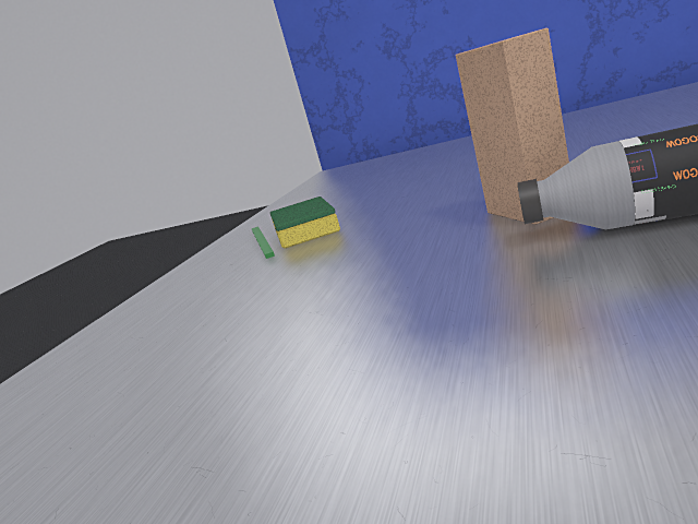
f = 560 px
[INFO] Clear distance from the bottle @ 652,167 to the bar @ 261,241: 25.6 centimeters
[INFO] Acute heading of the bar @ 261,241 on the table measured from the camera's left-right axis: 75°
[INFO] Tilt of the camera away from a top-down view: 73°
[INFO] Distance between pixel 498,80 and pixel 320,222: 23.8 centimeters
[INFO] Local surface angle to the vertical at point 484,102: 0°
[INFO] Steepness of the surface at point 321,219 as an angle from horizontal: 88°
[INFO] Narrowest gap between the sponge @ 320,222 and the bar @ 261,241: 1.1 centimeters
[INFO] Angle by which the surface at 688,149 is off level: 47°
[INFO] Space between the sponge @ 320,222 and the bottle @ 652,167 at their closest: 22.2 centimeters
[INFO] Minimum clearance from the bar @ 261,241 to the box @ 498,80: 21.3 centimeters
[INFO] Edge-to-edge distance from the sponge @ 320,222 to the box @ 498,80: 16.0 centimeters
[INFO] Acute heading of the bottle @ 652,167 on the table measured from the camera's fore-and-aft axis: 70°
